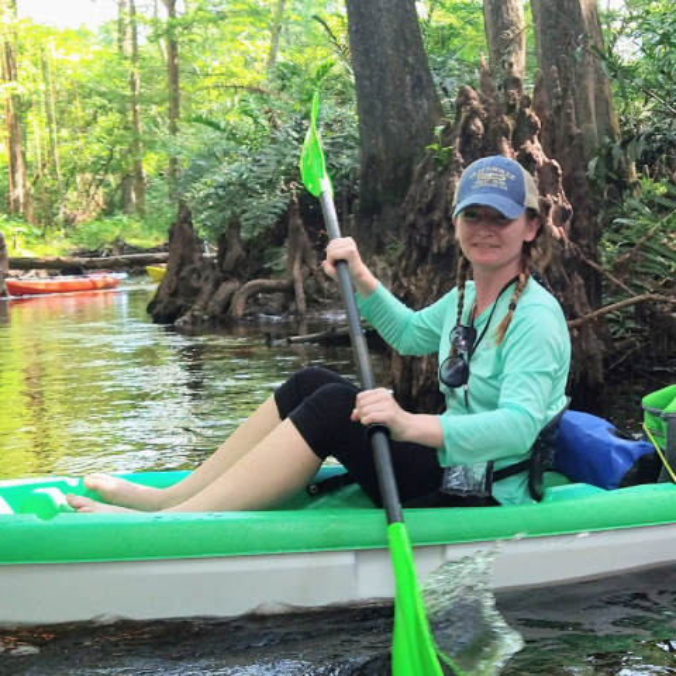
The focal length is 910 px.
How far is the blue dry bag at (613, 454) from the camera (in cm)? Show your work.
Edge pixels: (555, 442), (661, 466)
True size ≈ 30.7 cm
Size in the image = √((661 - 555)² + (466 - 442)²) = 109 px
Depth = focal length · true size / size in the image = 910 · 30.7 / 109 = 256.3 cm
